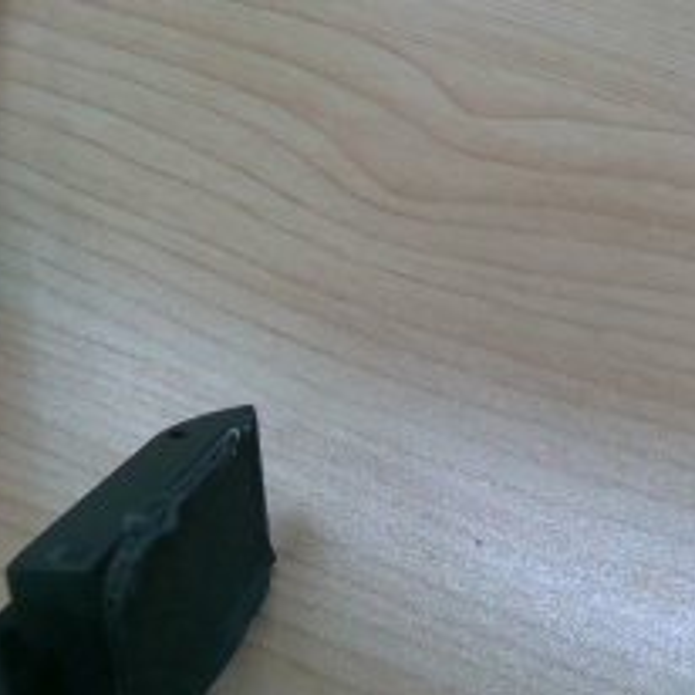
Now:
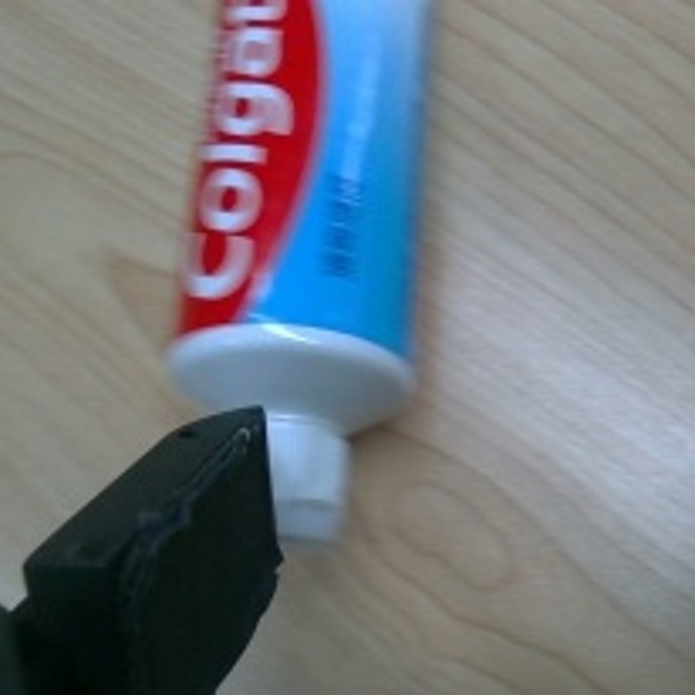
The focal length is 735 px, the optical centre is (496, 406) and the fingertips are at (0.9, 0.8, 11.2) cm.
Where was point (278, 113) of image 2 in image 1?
out of view
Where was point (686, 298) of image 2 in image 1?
[278, 325]
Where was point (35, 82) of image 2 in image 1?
out of view
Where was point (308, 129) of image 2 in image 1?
out of view
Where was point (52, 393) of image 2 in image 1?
out of view
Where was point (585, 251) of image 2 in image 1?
[160, 299]
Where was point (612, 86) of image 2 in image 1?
[186, 136]
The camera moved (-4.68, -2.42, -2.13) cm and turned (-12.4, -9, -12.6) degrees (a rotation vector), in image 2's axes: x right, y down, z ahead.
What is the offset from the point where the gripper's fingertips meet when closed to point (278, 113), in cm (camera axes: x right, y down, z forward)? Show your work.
Same point in image 1: out of view, so can't triangulate
Depth ≈ 11.9 cm
Right of the camera = (x − centre x) × depth ÷ focal length = (278 − 496) × 11.9 ÷ 735 = -3.5 cm
Down from the camera = (y − centre y) × depth ÷ focal length = (113 − 406) × 11.9 ÷ 735 = -4.7 cm
From the fingertips = (right, down, depth) − fingertips = (-3.5, -4.7, 11.9) − (0.9, 0.8, 11.2) = (-4.4, -5.5, 0.7) cm
Is that point where the fingertips would close? no
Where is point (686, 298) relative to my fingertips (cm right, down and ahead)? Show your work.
Same point in image 1: (278, 325)
Lens distortion: small
Without the rotation = (278, 325) rotated by (12.4, 9, 12.6) degrees = (431, 129)
Shift in x = 431 − 686 = -255 px
Pixels from centre = 431 − 496 = -65 px
Depth = (focal length × move right − pixels from centre × move ahead) ÷ shift = (735 × (-4.68) − (-65) × (-2.13)) ÷ (-255) = (-3439.8 − 138.45) ÷ (-255) = -3578.25 ÷ (-255) = 14.0 cm
Right of the camera = (x − centre x) × depth ÷ focal length = (686 − 496) × 14.0 ÷ 735 = 3.6 cm
Down from the camera = (y − centre y) × depth ÷ focal length = (298 − 406) × 14.0 ÷ 735 = -2.1 cm
From the fingertips = (right, down, depth) − fingertips = (3.6, -2.1, 14.0) − (0.9, 0.8, 11.2) = (2.7, -2.9, 2.8) cm
Is that point where the fingertips would close? no
